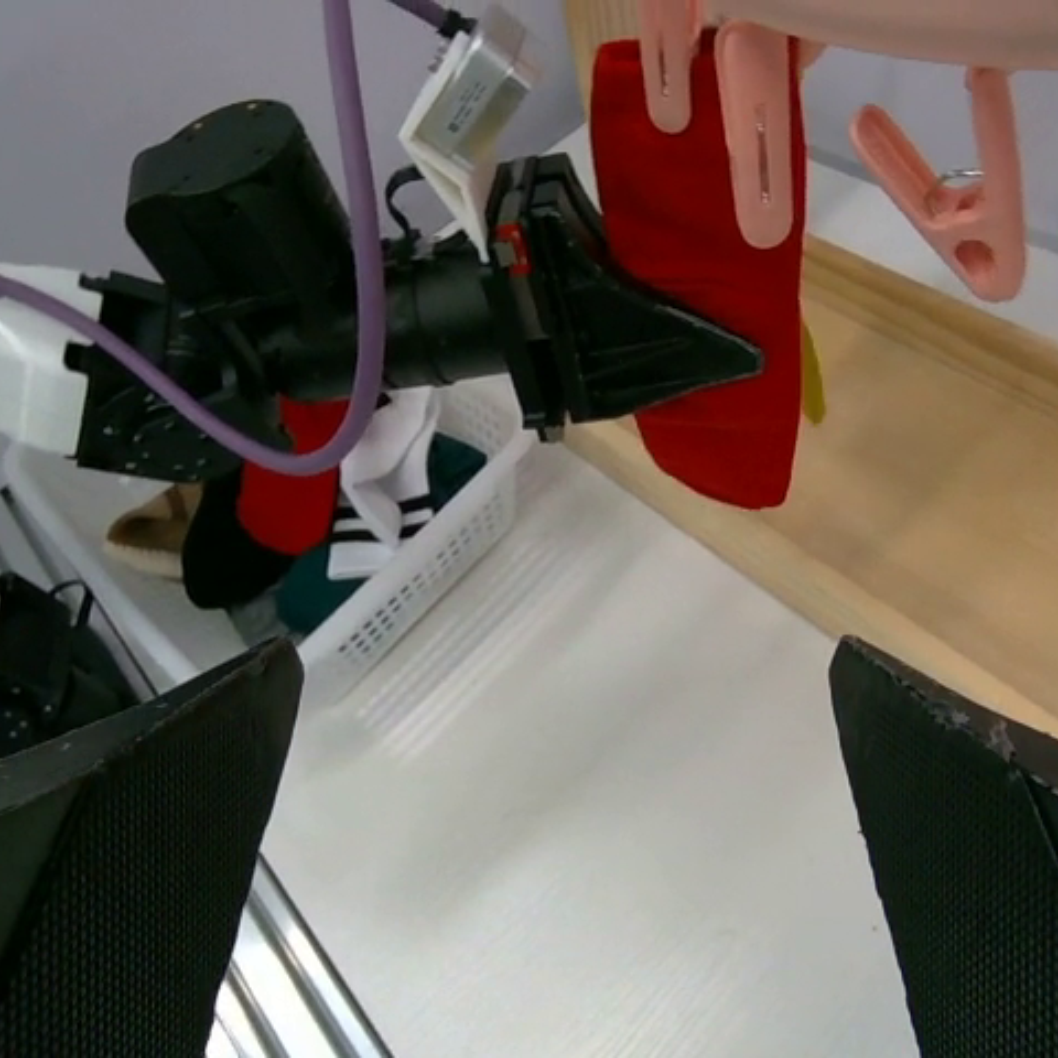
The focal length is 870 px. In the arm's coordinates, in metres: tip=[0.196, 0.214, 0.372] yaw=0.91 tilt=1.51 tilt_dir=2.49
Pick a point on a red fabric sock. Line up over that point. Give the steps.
Red fabric sock: pixel (713, 285)
Going straight down, the gripper lands at: (710, 987)
Offset right in the picture ≈ 0.039 m
Offset up in the picture ≈ 0.212 m
Picture right, in the arm's axes = (cos(yaw), sin(yaw)) = (cos(0.91), sin(0.91)) = (0.614, 0.790)
Picture up, in the arm's axes = (-sin(yaw), cos(yaw)) = (-0.790, 0.614)
Move = offset right × picture right + offset up × picture up = 0.039 × (0.614, 0.790) + 0.212 × (-0.790, 0.614) = (-0.144, 0.161) m
New position = tip + move = (0.196, 0.214) + (-0.144, 0.161) = (0.052, 0.375) m
Distance to move = √((-0.144)² + 0.161²) = 0.216 m
Already lined up (within 0.02 m)? 0.216 ≥ 0.02, so no
